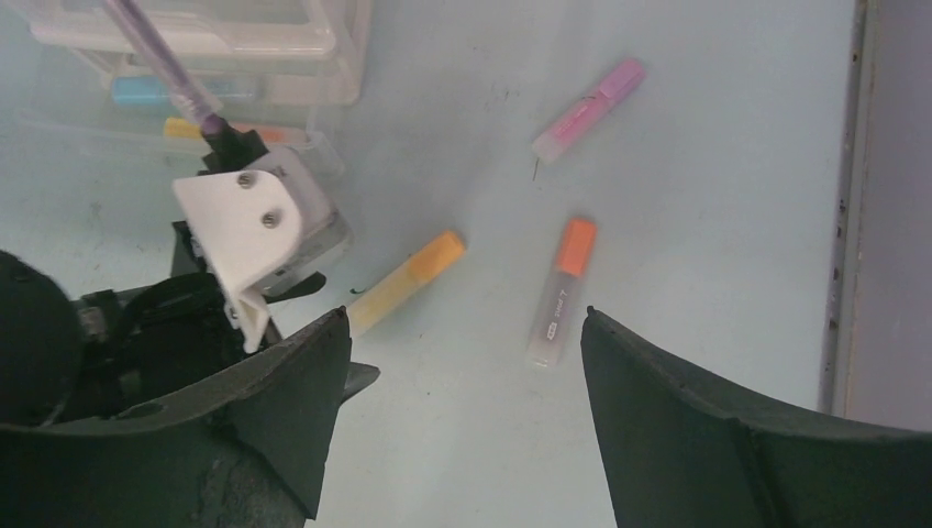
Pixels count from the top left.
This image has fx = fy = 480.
A bar sliding in from the right side of the image would reach which one last, the orange cap @ <580, 231> or the pale yellow marker @ <429, 263>?
[1] the orange cap
[2] the pale yellow marker
[2] the pale yellow marker
To move the view from the pink marker @ <587, 112> over to the pale yellow marker @ <429, 263>, should the camera pan right or left?
[1] right
[2] left
[2] left
Taking leftward in the camera view as positive, is the sideways position of the pink marker @ <587, 112> minus that of the gripper positive or negative?
[1] positive
[2] negative
[2] negative
